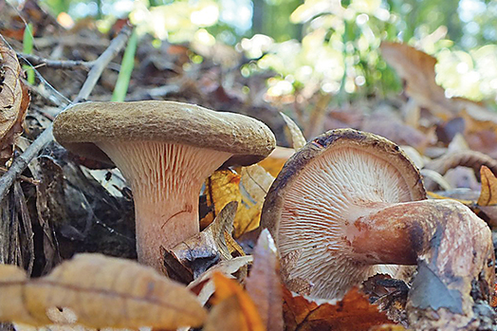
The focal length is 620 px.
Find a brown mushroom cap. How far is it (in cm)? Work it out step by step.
Position in the image: (161, 129)
Edges: (55, 121), (273, 137)
Size in pixels = √((273 − 55)² + (137 − 121)²) = 219 px
Real size ≈ 7.7 cm
Distance = focal length × real size / size in pixels = 620 × 7.7 / 219 = 21.8 cm
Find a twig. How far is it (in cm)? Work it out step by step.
Position in the image: (53, 63)
Edges: (17, 56), (91, 65)
Size in pixels = √((91 − 17)² + (65 − 56)²) = 75 px
Real size ≈ 3.6 cm
Distance = focal length × real size / size in pixels = 620 × 3.6 / 75 = 29.8 cm
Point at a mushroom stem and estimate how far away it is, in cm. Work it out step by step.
Position in the image: (418, 234)
Edges: (344, 229), (490, 238)
Size in pixels = √((490 − 344)² + (238 − 229)²) = 146 px
Real size ≈ 5.4 cm
Distance = focal length × real size / size in pixels = 620 × 5.4 / 146 = 22.9 cm
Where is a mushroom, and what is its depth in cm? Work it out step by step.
Position in the image: (365, 218)
Edges: (266, 197), (490, 245)
Size in pixels = √((490 − 266)² + (245 − 197)²) = 229 px
Real size ≈ 9.3 cm
Distance = focal length × real size / size in pixels = 620 × 9.3 / 229 = 25.2 cm
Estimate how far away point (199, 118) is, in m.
0.216
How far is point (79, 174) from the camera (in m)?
0.290
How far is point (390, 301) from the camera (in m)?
0.225
